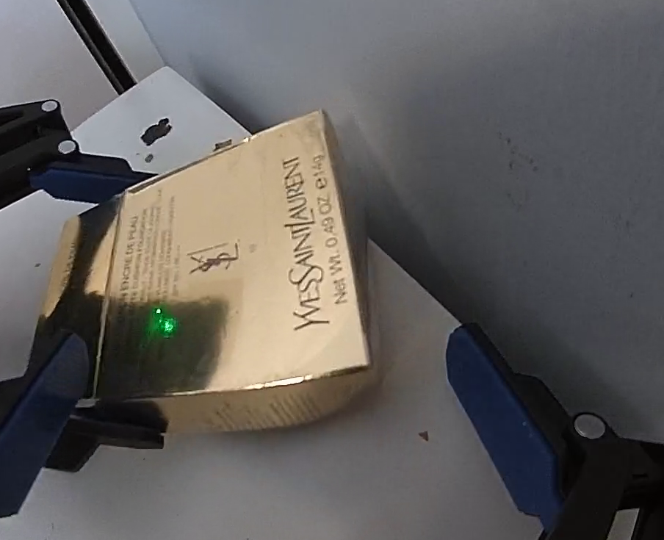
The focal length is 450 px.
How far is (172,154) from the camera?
209 mm

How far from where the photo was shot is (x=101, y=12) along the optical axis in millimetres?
269

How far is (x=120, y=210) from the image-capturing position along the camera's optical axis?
0.140 metres

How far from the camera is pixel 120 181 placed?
15.0 cm

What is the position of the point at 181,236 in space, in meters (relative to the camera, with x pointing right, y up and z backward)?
(-0.044, 0.009, -0.127)

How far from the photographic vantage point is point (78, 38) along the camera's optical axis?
0.305 metres

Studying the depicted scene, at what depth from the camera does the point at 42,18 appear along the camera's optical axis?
27.5cm

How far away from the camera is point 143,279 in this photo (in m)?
0.123

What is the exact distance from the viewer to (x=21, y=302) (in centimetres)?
18.2

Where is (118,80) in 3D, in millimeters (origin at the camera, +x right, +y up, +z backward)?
(-188, 167, -344)

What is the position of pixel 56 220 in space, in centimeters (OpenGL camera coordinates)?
(-14.8, 2.4, -21.0)

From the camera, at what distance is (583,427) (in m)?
0.073
